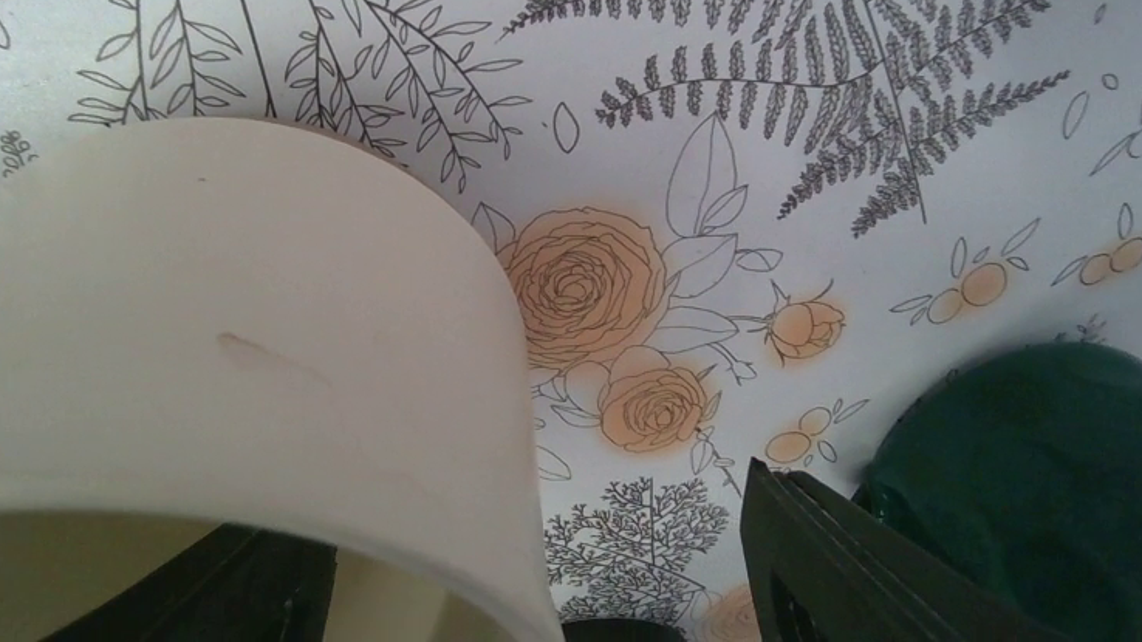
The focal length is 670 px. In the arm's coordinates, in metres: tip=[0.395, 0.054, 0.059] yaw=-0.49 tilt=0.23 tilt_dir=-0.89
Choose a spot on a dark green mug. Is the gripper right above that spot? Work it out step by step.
Dark green mug: pixel (1042, 488)
Going straight down, the gripper lands at: (504, 318)
Gap right in the picture ≈ 0.110 m
Gap up in the picture ≈ -0.036 m
Picture right, in the arm's axes = (cos(yaw), sin(yaw)) = (cos(-0.49), sin(-0.49)) = (0.882, -0.471)
Picture up, in the arm's axes = (-sin(yaw), cos(yaw)) = (0.471, 0.882)
Move = gap right * picture right + gap up * picture up = 0.110 * (0.882, -0.471) + (-0.036) * (0.471, 0.882) = (0.080, -0.084) m
Target = tip + move = (0.395, 0.054) + (0.080, -0.084) = (0.475, -0.030) m
Distance to move = sqrt(0.080^2 + (-0.084)^2) = 0.116 m
Lined up (within 0.02 m)? 0.116 >= 0.02, so no
